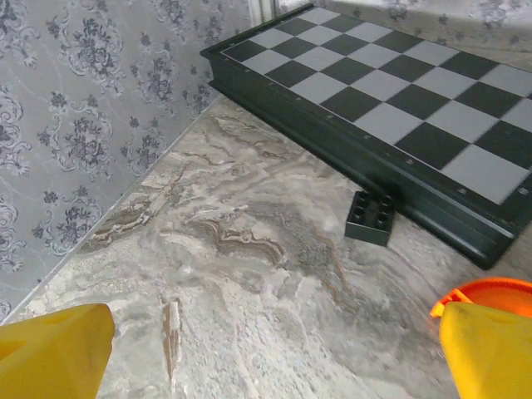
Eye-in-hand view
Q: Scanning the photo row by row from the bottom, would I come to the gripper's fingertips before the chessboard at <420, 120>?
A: Yes.
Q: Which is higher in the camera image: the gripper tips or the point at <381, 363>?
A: The gripper tips are higher in the camera image.
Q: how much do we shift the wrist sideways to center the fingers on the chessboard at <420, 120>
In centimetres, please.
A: Estimate: 11.8 centimetres to the right.
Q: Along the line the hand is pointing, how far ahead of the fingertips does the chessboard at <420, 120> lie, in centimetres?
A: 19.7 centimetres forward.
